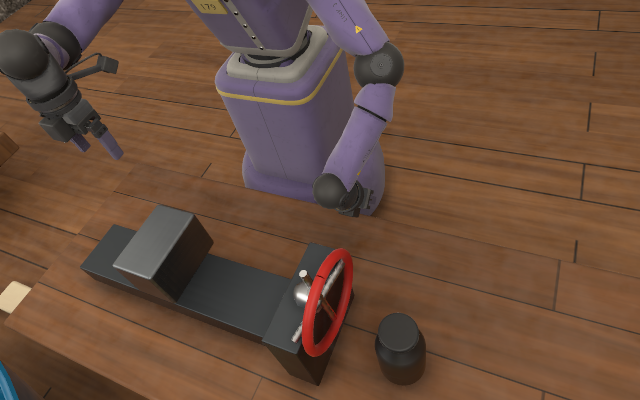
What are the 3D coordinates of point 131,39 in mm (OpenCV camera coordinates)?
(-1019, -868, 2317)

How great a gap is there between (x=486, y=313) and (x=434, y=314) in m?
0.090

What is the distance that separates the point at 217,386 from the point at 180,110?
1.342 metres

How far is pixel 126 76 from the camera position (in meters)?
2.089

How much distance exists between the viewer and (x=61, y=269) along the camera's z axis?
101.5cm

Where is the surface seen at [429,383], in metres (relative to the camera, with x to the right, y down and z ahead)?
(0.181, 0.304, 0.710)

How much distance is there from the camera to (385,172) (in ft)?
4.599

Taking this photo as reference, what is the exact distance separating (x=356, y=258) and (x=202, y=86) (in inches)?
52.97

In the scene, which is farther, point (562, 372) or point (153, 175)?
point (153, 175)

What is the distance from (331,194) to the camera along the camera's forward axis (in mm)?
722

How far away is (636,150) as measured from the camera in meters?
1.269

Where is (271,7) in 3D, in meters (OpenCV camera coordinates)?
(-0.090, -0.355, 0.791)

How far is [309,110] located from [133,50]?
1694 mm

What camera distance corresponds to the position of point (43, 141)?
6.180 feet

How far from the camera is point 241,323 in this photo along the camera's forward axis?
77.5 centimetres

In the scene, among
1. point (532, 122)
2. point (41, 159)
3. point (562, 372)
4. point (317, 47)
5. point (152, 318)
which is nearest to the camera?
point (562, 372)

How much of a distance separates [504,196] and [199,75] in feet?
4.666

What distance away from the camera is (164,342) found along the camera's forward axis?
0.848m

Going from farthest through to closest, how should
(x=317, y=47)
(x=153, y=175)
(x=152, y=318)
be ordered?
(x=153, y=175), (x=317, y=47), (x=152, y=318)

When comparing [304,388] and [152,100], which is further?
[152,100]

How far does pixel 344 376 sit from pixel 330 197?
0.312 metres

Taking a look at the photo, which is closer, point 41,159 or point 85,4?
point 85,4

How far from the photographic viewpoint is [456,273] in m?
0.820
